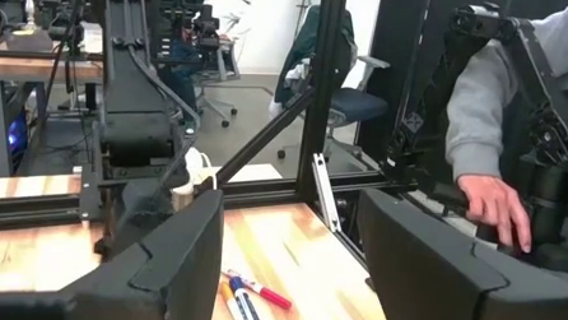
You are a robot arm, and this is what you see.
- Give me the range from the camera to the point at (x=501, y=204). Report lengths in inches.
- 22.6 inches
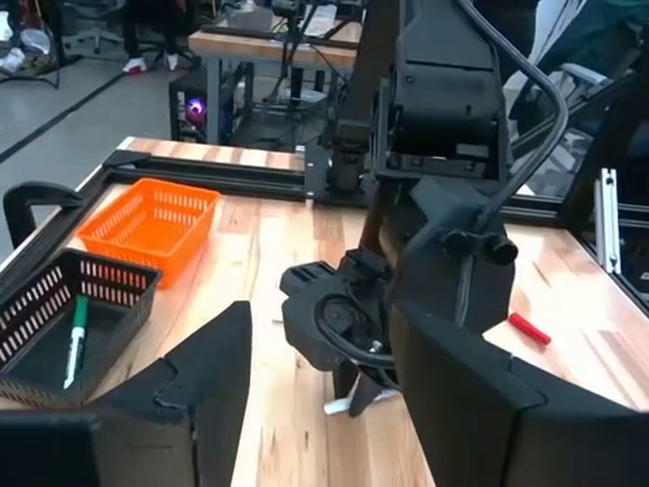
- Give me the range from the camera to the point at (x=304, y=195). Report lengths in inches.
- 26.3 inches
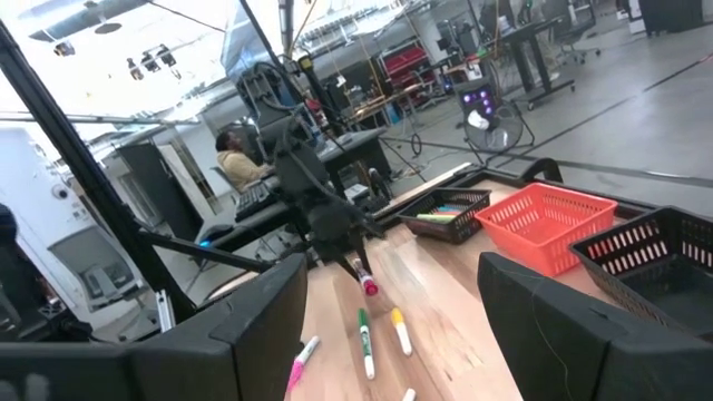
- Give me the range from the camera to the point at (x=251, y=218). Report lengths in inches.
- 47.6 inches
